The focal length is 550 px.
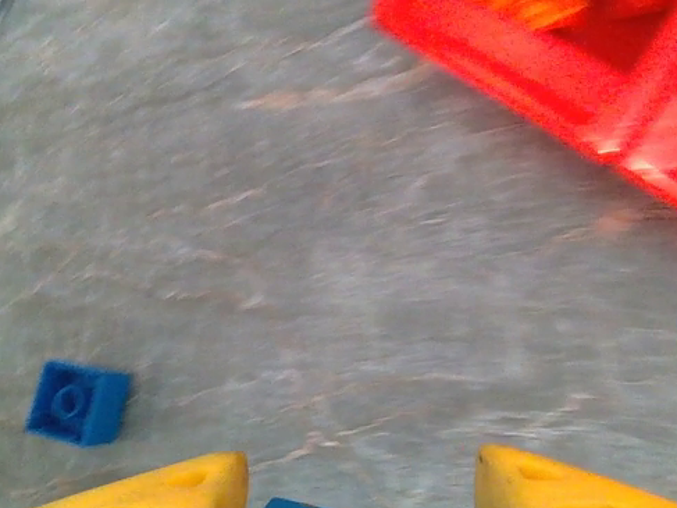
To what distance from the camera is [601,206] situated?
22.0cm

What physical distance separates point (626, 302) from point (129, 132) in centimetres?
25.4

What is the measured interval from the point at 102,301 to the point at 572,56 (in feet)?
0.771

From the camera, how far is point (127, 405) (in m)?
0.253

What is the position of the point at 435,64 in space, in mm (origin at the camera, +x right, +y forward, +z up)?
(46, 257, 89)

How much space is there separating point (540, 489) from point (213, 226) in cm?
21.7

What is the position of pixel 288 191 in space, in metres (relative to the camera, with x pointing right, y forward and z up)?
(-0.024, 0.260, 0.030)

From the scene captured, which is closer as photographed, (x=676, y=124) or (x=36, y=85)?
(x=676, y=124)

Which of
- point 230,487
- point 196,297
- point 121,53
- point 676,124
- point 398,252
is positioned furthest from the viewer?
point 121,53

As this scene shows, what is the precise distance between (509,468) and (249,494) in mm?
175

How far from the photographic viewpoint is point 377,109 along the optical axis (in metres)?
0.259

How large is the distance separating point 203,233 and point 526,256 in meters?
0.150

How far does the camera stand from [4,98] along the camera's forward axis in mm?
326

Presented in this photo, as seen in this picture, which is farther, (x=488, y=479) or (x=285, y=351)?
(x=285, y=351)

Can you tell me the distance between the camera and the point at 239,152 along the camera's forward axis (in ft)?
0.895

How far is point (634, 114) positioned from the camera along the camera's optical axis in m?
0.181

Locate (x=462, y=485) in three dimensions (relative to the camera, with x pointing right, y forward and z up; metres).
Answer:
(0.048, 0.206, -0.089)

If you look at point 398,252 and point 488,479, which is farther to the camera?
point 398,252

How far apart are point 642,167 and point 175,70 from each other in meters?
0.234

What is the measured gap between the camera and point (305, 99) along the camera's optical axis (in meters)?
0.271

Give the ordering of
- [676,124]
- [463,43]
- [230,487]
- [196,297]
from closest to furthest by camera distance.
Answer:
1. [230,487]
2. [676,124]
3. [463,43]
4. [196,297]

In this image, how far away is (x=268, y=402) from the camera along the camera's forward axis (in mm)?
235

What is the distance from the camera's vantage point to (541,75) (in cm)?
20.0
